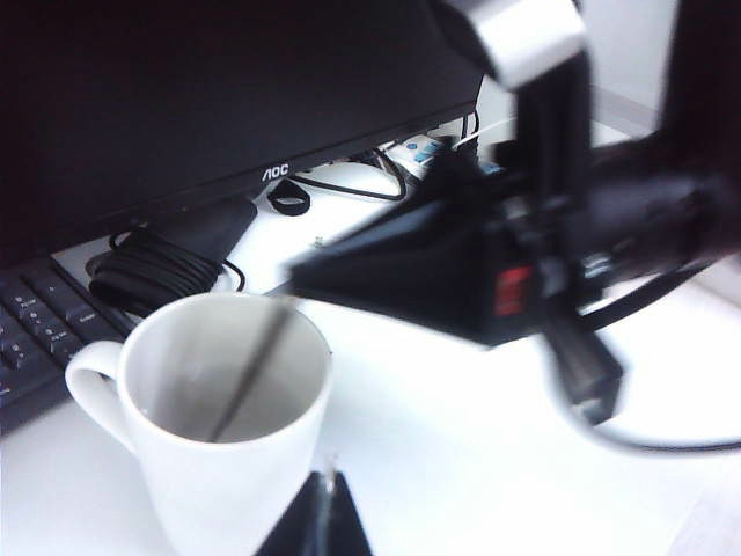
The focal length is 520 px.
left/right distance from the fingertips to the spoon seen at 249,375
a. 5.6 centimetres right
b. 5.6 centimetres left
b. 5.6 centimetres left
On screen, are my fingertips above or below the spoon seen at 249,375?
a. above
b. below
b. below
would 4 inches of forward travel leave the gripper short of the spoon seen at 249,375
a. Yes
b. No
a. Yes
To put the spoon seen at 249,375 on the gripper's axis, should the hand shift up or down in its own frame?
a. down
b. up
a. down
